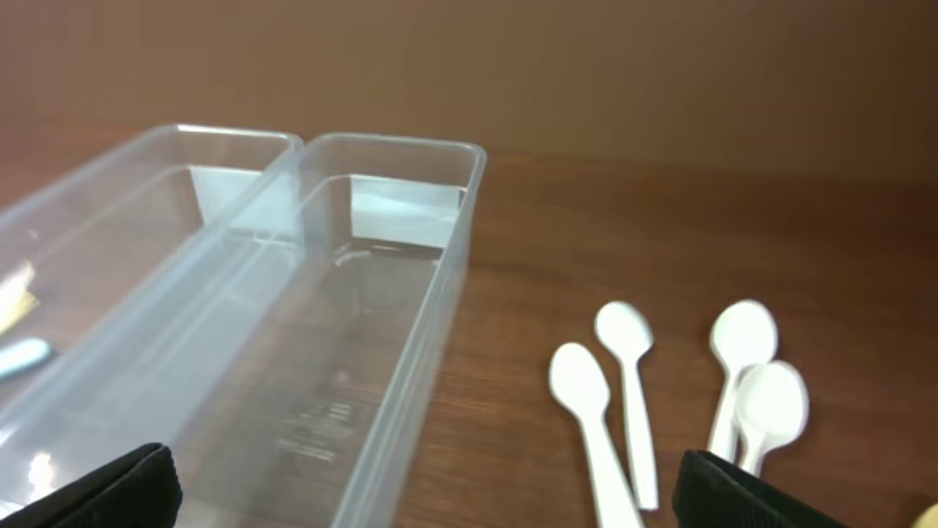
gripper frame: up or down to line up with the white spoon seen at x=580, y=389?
down
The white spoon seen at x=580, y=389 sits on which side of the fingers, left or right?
right
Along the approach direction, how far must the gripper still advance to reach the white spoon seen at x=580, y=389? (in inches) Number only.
7
